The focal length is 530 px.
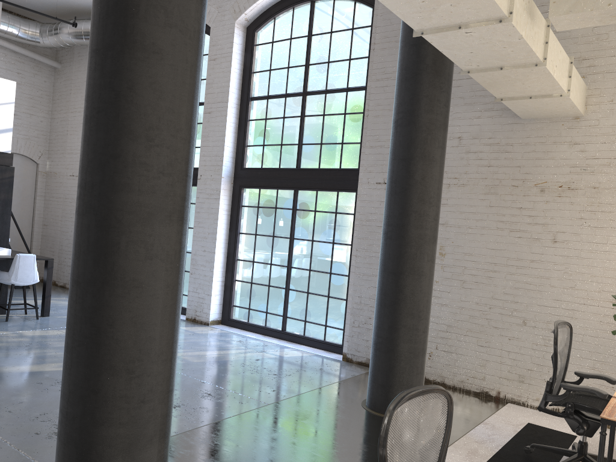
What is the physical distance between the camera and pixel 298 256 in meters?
7.76

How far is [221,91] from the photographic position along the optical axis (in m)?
8.36

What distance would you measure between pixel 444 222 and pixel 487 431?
236cm

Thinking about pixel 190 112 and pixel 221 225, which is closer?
pixel 190 112

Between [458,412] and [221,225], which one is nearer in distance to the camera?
[458,412]

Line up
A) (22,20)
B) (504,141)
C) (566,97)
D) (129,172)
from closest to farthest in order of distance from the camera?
(129,172) < (566,97) < (504,141) < (22,20)

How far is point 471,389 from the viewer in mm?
5866

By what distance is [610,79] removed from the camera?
17.0 feet

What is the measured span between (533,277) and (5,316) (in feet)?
23.1

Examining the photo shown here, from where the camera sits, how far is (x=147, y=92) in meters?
2.36

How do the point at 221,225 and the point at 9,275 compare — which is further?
the point at 221,225

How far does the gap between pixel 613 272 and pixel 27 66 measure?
36.6 ft

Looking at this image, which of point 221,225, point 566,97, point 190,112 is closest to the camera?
point 190,112

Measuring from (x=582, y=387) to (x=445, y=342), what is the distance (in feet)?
7.68

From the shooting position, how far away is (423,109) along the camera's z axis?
15.8ft

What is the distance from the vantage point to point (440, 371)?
608 centimetres

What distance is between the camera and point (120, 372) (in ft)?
7.81

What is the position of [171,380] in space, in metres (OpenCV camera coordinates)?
(-0.66, 0.69, 2.60)

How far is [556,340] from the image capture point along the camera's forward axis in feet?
12.7

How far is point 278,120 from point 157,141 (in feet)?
19.2

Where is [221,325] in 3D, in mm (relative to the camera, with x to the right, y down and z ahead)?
(-1371, 1373, 8469)

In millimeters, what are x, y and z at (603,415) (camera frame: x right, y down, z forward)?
(1658, 990, 2998)

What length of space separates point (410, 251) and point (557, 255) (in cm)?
169
